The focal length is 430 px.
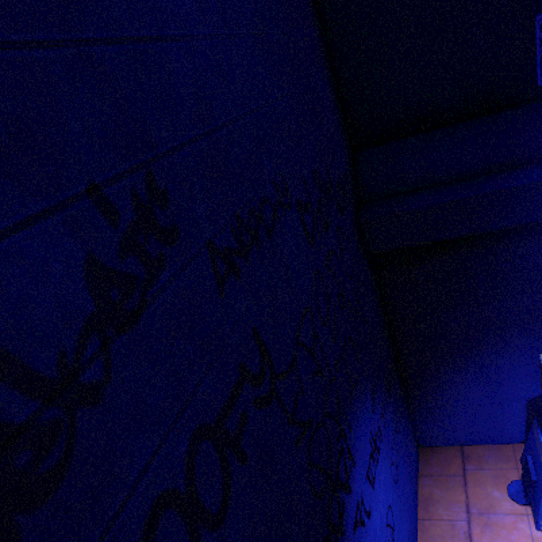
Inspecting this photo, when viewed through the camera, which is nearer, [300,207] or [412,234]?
[300,207]

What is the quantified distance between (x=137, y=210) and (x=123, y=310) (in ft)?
1.17

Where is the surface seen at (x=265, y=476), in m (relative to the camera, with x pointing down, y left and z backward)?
(0.96, 0.02, -1.92)

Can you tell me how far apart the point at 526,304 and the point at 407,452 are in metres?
2.40

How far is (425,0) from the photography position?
431 centimetres

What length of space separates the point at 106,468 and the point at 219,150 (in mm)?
1475

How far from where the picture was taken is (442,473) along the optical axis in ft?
18.9

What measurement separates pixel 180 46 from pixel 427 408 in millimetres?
5597

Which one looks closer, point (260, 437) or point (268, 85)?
point (260, 437)

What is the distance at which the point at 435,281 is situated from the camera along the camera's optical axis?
505cm

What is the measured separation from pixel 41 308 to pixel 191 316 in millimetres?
614

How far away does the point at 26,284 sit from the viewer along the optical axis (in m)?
1.09

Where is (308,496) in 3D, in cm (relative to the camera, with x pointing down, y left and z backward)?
(128, -22, -231)

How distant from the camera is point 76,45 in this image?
1.43m

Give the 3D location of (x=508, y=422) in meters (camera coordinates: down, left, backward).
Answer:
(2.14, -3.37, -5.64)

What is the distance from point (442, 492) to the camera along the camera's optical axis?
550cm

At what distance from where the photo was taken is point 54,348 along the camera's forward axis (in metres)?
1.12

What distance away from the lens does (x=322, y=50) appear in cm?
456

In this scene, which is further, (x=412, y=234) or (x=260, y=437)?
(x=412, y=234)

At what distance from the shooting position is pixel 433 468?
590 cm

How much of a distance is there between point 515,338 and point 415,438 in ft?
7.27

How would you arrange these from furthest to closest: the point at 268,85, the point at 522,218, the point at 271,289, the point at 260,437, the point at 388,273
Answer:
the point at 388,273 → the point at 522,218 → the point at 268,85 → the point at 271,289 → the point at 260,437

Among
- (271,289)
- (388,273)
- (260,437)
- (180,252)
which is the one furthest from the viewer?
(388,273)
